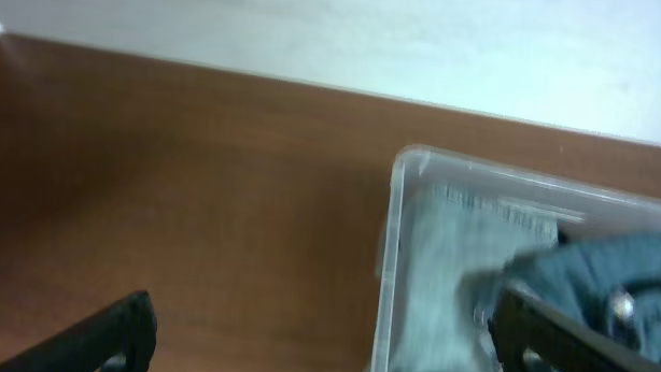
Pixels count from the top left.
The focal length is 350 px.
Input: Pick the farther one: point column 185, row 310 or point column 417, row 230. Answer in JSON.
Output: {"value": "point column 185, row 310"}
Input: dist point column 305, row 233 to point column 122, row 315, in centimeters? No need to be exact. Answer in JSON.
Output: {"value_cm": 35}
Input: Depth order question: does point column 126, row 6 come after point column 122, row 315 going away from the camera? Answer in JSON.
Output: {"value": true}
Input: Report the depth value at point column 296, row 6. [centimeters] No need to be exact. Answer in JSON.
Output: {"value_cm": 47}
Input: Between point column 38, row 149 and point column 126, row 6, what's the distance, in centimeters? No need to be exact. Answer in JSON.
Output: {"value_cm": 24}
